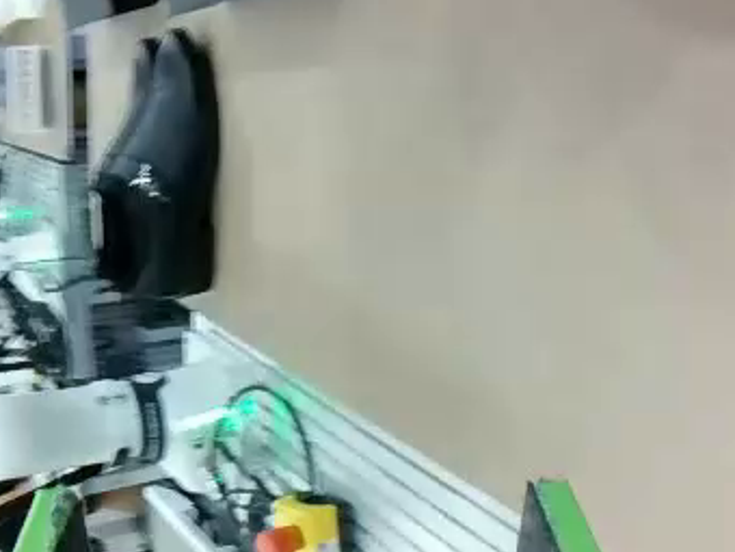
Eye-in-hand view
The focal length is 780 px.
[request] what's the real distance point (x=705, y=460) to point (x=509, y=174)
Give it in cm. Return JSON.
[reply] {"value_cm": 18.9}
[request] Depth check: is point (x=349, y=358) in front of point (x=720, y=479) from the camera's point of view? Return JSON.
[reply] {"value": false}
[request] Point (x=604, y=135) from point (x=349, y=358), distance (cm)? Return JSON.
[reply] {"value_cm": 28.5}
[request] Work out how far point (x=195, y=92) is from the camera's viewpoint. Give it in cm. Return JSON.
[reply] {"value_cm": 73.1}
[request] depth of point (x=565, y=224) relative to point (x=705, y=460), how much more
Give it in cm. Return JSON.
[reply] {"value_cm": 6.6}
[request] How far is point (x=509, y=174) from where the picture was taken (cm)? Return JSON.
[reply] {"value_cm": 43.6}
